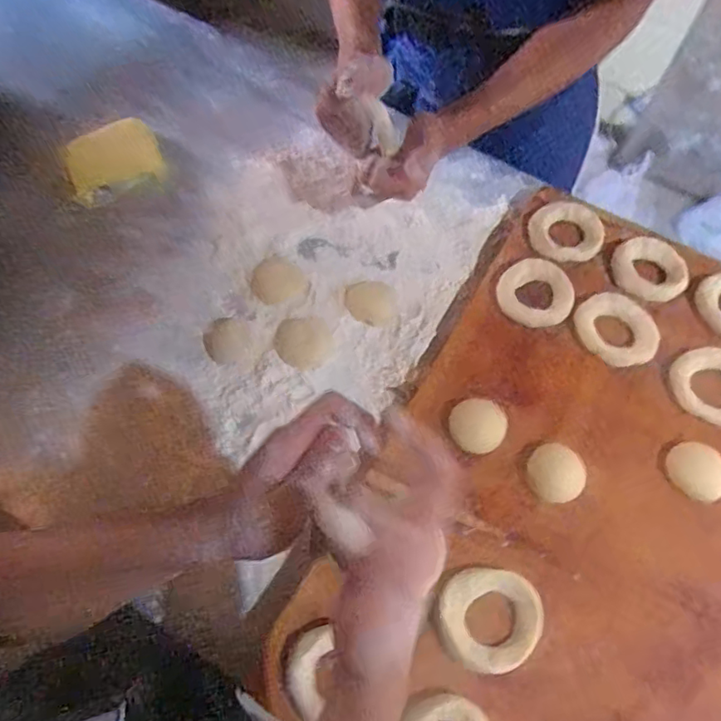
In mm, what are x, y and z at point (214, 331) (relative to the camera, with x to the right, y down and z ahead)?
(-158, -31, 629)

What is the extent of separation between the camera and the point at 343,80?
517 millimetres

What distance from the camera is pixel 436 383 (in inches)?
23.62

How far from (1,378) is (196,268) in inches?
9.13

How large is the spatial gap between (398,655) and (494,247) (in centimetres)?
48.9

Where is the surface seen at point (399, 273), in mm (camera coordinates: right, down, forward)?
(45, -102, 678)

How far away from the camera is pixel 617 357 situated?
1.943 ft

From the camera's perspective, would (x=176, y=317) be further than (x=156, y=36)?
No

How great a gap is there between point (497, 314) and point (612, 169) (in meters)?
1.709

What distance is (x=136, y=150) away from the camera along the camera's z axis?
2.312 ft

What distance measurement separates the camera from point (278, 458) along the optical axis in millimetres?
352

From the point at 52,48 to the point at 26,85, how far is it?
78 millimetres

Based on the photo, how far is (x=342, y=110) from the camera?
0.552 metres

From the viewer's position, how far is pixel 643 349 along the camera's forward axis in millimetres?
589

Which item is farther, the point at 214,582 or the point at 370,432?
the point at 214,582

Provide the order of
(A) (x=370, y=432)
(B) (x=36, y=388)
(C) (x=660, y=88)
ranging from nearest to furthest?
1. (A) (x=370, y=432)
2. (B) (x=36, y=388)
3. (C) (x=660, y=88)

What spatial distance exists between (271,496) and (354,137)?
1.331ft

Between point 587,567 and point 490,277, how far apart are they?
31.5cm

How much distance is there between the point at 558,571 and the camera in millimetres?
508

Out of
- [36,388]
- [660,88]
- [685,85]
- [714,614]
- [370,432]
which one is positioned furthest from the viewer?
[660,88]

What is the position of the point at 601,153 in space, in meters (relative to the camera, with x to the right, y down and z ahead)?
(0.836, -0.718, 2.004)

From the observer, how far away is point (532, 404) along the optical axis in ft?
1.894

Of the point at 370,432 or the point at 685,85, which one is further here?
the point at 685,85
